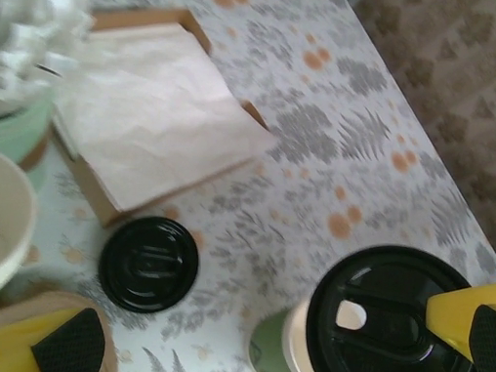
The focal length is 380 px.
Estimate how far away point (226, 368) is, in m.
0.386
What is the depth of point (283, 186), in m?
0.522
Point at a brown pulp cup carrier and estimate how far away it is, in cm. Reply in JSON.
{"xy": [48, 302], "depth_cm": 29.1}
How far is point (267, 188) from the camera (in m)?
0.505
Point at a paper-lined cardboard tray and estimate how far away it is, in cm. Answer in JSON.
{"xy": [109, 20], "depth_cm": 42.2}
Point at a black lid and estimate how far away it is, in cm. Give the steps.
Position in the image: (150, 260)
Edge pixels: (100, 264), (197, 264)
Apparent span = 197 - 100 = 97 px
Actual span ~ 8.8 cm
Distance from the camera = focal length * actual span / apparent span = 380 * 8.8 / 97 = 34.5 cm
